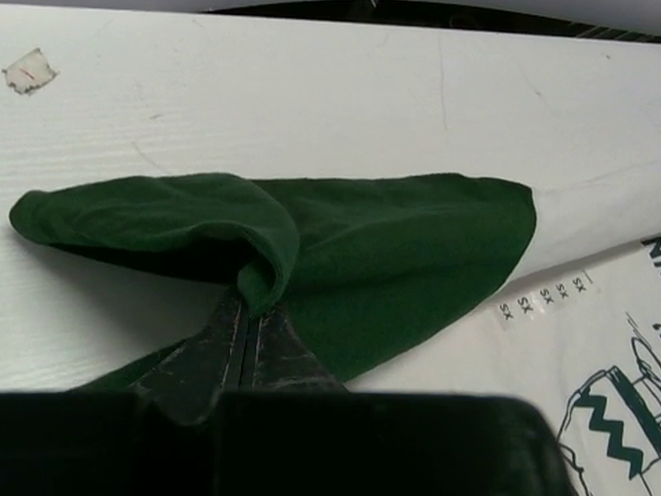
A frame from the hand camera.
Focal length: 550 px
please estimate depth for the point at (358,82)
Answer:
The depth is 37.9 cm.
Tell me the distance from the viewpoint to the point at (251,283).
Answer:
13.4 cm.
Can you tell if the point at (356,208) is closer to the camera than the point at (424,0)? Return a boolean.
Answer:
True
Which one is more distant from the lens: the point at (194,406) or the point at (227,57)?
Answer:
I think the point at (227,57).
